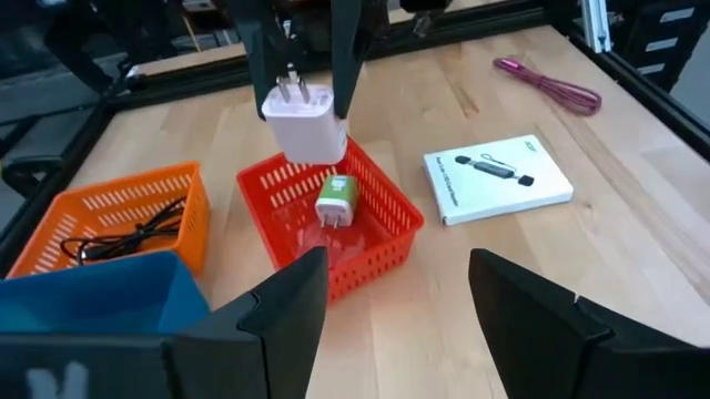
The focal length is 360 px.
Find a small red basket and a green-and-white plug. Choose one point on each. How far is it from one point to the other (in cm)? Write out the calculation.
Small red basket: at (334, 226), depth ≈ 34.6 cm
Green-and-white plug: at (335, 200), depth ≈ 32.8 cm
Offset in the image plane ≈ 2.6 cm
Depth offset = 34.6 - 32.8 = 1.8 cm
Straight-line distance = √(offset in the image plane² + depth offset²) = √(2.6² + 1.8²) = 3.2 cm
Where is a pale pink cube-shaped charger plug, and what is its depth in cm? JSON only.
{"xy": [302, 115], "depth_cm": 20.7}
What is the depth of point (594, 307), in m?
0.067
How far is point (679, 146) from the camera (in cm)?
35.0
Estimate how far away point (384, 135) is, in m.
0.437
